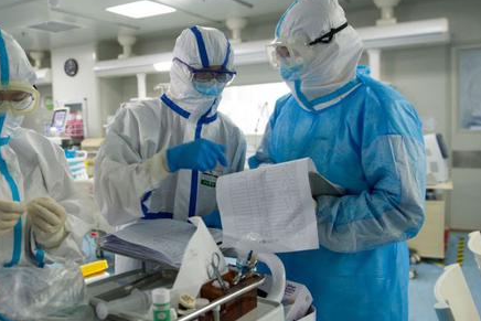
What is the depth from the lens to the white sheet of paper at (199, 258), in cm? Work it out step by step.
Edge pixels: (198, 216), (177, 300)
Real size parallel to the image plane ≈ 18.5 cm
Size in the image = sqrt((198 - 177)^2 + (300 - 216)^2) = 87 px
Focal length ≈ 470 px
Distance = focal length * real size / size in the image = 470 * 18.5 / 87 = 99.9 cm
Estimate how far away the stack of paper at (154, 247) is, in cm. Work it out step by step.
Edge pixels: (103, 238), (181, 259)
Real size parallel to the image plane ≈ 21.6 cm
Size in the image = sqrt((181 - 103)^2 + (259 - 238)^2) = 81 px
Distance = focal length * real size / size in the image = 470 * 21.6 / 81 = 125.3 cm
